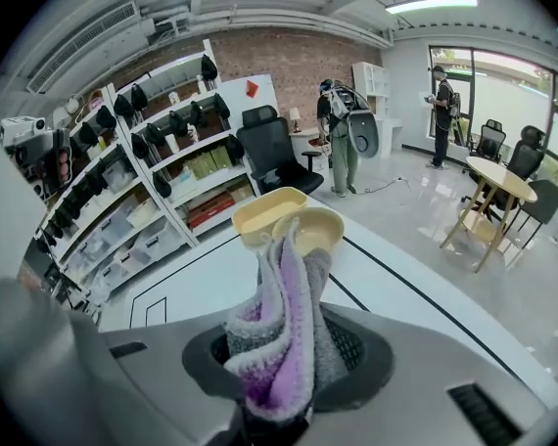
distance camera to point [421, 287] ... 0.15 m
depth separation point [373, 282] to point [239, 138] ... 1.17 m
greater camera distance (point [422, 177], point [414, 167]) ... point [414, 167]
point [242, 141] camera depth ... 1.37 m
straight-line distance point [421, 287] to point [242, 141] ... 1.62 m
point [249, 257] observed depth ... 0.30 m
